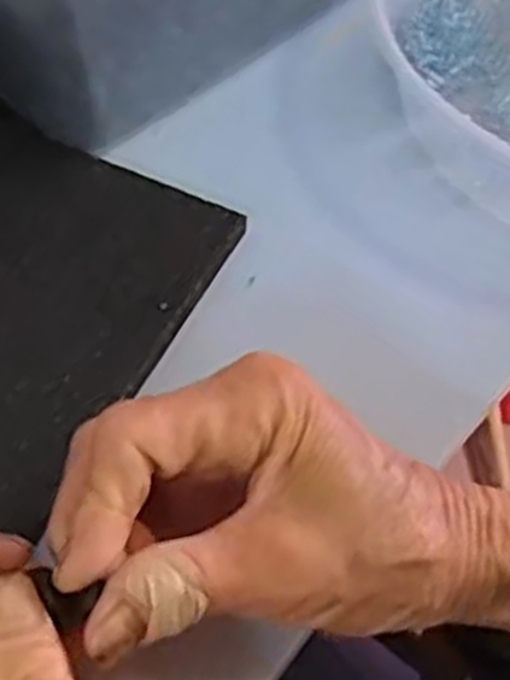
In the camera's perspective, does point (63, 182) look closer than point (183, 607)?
No

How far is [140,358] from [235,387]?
91mm

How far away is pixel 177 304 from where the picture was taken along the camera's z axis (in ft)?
1.177

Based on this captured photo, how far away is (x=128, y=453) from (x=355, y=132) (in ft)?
0.743

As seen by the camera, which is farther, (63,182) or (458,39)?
(458,39)

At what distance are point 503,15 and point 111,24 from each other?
20.4 cm

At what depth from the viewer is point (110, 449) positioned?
25.4 cm

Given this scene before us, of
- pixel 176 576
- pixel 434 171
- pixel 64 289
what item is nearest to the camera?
pixel 176 576

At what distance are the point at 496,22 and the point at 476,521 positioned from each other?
0.886 feet

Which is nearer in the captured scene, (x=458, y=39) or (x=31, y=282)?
(x=31, y=282)

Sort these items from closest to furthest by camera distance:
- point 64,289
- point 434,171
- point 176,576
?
point 176,576 < point 64,289 < point 434,171

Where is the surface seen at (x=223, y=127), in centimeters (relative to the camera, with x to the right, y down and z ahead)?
(-1.4, -9.7, 42.6)

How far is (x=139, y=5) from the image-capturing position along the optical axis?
1.158 ft

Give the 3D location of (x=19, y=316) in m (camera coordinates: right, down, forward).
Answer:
(-0.089, -0.009, 0.357)

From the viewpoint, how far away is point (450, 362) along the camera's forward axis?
36.8 cm

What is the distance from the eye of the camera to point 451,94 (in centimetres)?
43.2

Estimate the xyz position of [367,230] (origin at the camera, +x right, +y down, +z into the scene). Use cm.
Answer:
(4.6, -4.6, 39.9)

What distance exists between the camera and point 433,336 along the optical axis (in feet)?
1.225

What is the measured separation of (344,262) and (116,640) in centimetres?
19.5

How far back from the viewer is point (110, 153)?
0.406 meters

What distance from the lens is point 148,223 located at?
38.0 centimetres

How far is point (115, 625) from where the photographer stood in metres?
0.243

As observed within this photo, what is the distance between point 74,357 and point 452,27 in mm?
241
